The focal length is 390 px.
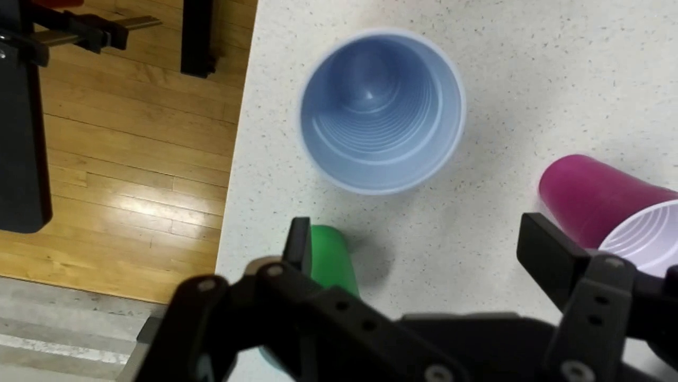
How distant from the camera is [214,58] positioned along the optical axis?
3.538ft

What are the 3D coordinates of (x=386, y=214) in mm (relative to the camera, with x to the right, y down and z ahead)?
(43, 23, 374)

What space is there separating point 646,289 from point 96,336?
1.812 m

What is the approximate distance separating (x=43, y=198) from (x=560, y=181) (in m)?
0.476

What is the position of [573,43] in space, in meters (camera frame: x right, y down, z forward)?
(0.184, -0.118, 0.310)

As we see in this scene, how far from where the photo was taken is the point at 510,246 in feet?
1.284

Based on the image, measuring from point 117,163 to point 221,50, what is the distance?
494 millimetres

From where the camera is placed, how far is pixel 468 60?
31.4 centimetres

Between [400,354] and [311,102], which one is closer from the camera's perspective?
[400,354]

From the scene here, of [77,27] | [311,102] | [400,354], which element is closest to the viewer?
[400,354]

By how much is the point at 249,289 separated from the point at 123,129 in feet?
4.061

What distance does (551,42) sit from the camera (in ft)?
1.015

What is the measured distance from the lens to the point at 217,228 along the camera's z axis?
4.348ft

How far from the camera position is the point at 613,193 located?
0.287 metres

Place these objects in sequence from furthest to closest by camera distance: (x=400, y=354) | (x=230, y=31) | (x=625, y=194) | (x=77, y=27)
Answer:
(x=230, y=31) > (x=77, y=27) > (x=625, y=194) > (x=400, y=354)

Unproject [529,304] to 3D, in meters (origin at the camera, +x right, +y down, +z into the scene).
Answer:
(0.204, 0.123, 0.422)

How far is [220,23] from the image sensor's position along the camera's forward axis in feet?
3.413

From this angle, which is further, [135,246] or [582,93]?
[135,246]

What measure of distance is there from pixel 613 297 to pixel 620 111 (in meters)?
0.313

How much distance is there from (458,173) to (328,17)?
0.176 m

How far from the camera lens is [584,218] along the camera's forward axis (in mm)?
296

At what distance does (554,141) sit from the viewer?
34.5 cm
